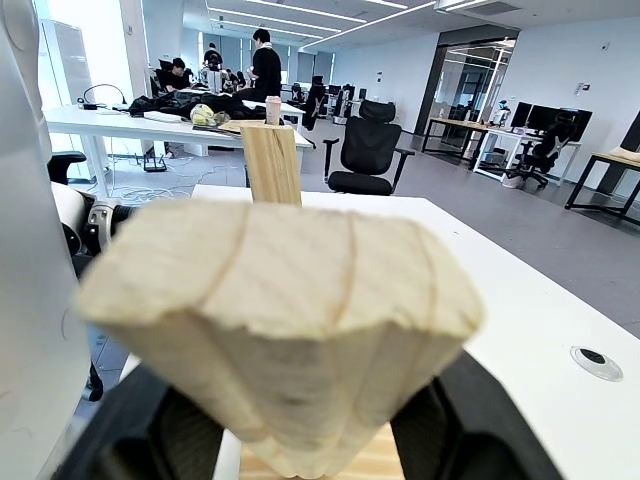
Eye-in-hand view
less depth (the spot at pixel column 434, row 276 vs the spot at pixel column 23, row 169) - the spot at pixel column 434, row 276
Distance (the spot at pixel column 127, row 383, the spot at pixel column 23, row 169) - 16.8 centimetres
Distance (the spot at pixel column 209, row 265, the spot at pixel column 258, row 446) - 5.5 centimetres
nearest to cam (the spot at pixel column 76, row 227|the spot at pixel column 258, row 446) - the spot at pixel column 258, row 446
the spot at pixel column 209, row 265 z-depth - 4.6 centimetres
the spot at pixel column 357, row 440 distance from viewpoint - 7.7 centimetres
